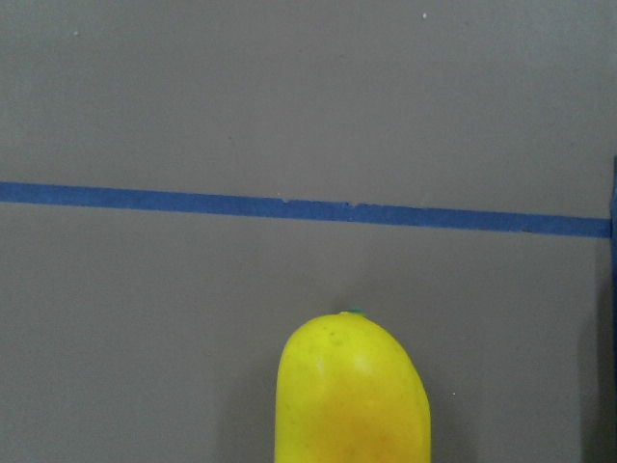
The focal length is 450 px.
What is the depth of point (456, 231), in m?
0.22
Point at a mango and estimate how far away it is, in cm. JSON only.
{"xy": [352, 402], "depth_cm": 15.5}
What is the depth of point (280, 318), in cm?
21.4
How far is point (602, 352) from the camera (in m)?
0.21
